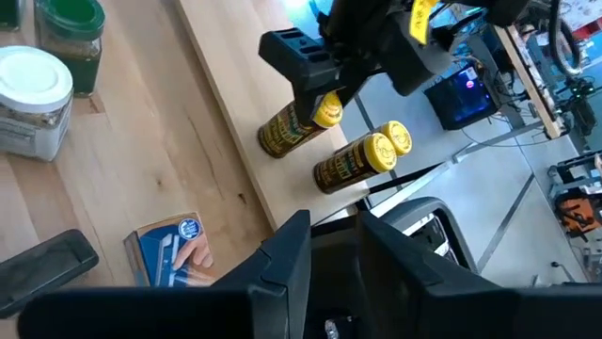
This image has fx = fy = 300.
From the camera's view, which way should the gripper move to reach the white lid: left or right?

Left.

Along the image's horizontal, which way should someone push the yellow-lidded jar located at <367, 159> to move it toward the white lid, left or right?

Left.

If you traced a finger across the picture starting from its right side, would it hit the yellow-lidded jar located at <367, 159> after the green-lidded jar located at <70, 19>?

No.

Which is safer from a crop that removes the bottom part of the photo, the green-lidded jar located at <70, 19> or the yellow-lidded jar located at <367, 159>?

The green-lidded jar.

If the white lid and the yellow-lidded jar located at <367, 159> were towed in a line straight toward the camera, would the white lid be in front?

Yes.

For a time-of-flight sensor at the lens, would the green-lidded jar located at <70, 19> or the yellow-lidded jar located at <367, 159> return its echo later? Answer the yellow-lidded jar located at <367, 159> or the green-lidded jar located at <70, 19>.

The yellow-lidded jar.

